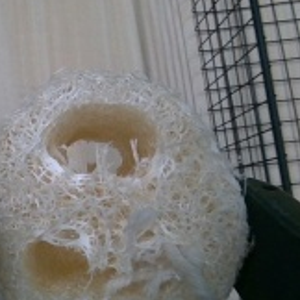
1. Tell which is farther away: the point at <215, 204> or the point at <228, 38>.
the point at <228, 38>
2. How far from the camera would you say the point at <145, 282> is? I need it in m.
approximately 0.078 metres
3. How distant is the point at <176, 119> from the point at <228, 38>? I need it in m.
approximately 0.210 metres
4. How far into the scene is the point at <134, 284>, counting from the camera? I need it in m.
approximately 0.078 metres
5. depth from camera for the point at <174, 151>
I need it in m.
approximately 0.083 metres
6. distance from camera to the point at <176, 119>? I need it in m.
approximately 0.086 metres
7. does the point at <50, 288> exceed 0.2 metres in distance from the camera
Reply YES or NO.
NO
